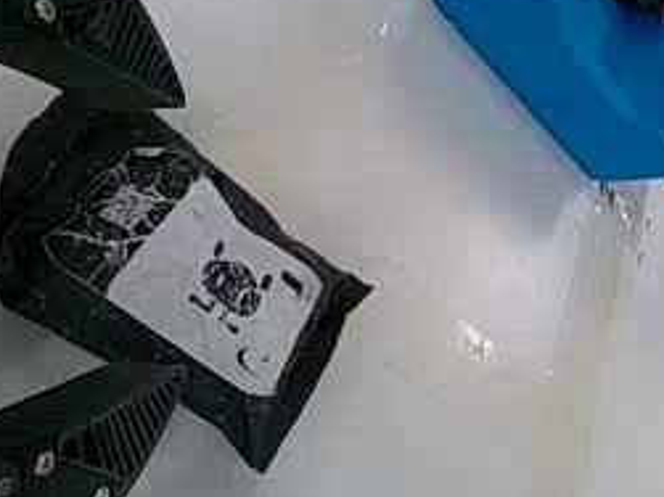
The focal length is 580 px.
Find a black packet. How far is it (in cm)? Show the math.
Location: (133, 252)
Endpoints: (6, 162), (324, 367)
Apparent span = √((324 − 6)² + (367 − 162)²) = 378 px
True span ≈ 12.9 cm
Distance from the camera = focal length × true span ÷ apparent span = 580 × 12.9 ÷ 378 = 19.8 cm
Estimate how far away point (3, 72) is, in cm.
20.2
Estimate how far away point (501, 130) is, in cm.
37.3
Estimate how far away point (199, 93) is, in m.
0.247
